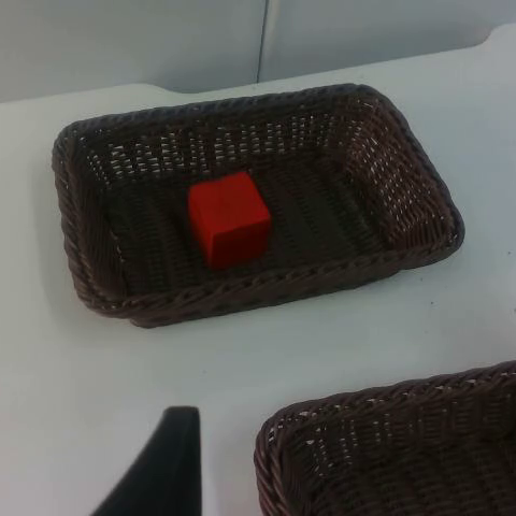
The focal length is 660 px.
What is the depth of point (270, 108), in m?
0.564
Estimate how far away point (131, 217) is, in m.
0.555
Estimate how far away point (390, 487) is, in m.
0.439
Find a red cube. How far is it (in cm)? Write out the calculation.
Location: (229, 214)
Endpoints: (219, 180), (242, 262)
Size in pixels = √((242 − 219)² + (262 − 180)²) = 85 px
Real size ≈ 6.8 cm
Distance from the camera = focal length × real size / size in pixels = 660 × 6.8 / 85 = 52.8 cm
